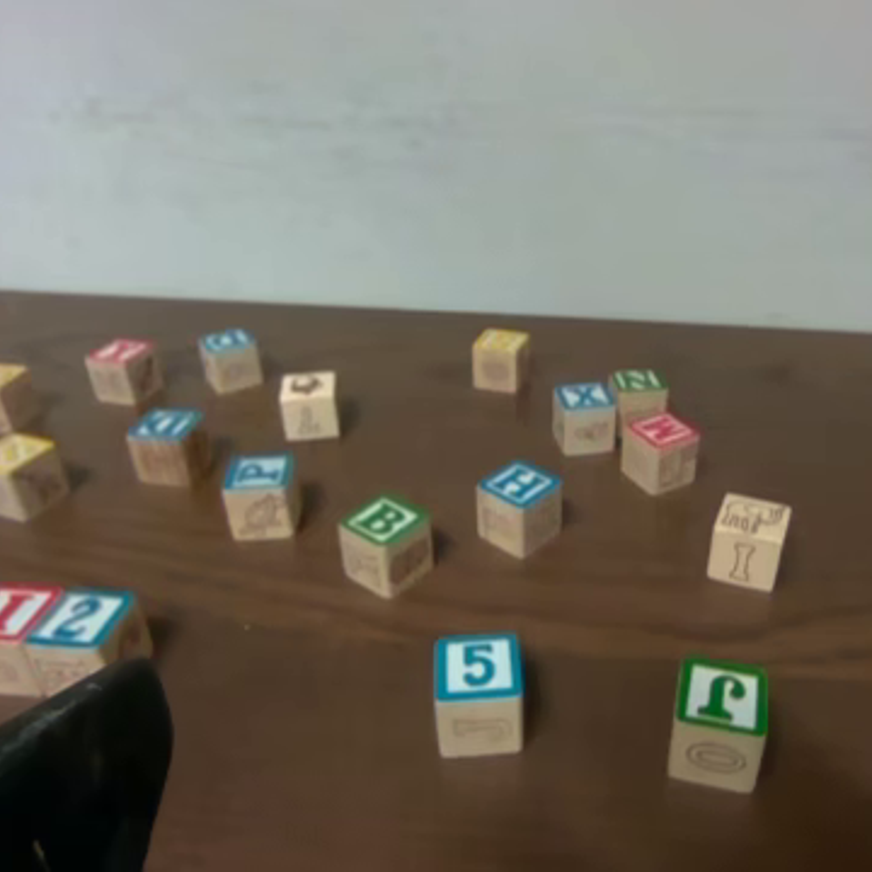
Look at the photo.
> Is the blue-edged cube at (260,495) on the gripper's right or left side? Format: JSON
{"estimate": "left"}
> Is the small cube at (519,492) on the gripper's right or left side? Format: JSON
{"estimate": "left"}
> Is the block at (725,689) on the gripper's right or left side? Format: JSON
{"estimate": "right"}
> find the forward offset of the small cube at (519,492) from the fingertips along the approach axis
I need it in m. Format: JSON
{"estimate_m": 0.25}
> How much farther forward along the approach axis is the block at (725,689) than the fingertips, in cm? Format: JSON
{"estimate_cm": 14}
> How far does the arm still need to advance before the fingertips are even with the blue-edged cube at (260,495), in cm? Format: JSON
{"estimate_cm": 25}
